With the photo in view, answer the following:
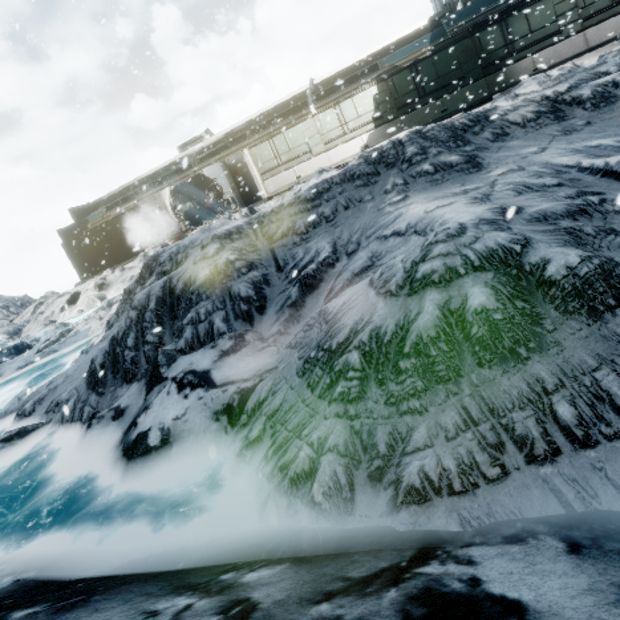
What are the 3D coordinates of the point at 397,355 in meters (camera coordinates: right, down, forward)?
(0.52, 0.27, 2.70)

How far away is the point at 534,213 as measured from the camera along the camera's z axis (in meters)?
3.56

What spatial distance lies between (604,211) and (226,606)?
367cm

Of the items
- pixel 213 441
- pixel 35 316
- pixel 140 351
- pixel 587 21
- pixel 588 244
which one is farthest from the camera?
pixel 35 316

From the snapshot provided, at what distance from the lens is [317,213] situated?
19.1 feet

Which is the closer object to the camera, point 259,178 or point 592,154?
point 592,154

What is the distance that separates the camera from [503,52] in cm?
1756

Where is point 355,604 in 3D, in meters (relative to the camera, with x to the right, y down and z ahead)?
(0.13, 0.91, 1.41)

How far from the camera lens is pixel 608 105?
5.72m

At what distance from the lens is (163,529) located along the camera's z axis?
9.95ft

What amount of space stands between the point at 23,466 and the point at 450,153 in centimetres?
663

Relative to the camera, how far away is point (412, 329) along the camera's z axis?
2.74m

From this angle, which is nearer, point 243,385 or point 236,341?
point 243,385

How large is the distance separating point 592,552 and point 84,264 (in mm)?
29205

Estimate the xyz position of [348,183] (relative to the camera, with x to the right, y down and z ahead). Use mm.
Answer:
(526, -1804, 6005)

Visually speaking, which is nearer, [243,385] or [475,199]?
[243,385]

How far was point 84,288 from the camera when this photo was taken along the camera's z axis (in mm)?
20712

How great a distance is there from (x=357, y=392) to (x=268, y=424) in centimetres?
89

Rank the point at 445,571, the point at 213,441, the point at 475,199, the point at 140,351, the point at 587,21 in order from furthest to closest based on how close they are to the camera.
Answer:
the point at 587,21
the point at 140,351
the point at 475,199
the point at 213,441
the point at 445,571

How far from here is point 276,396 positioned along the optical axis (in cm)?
344

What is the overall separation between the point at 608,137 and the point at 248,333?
4.68m

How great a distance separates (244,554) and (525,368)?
5.94 feet

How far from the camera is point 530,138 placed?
571 centimetres
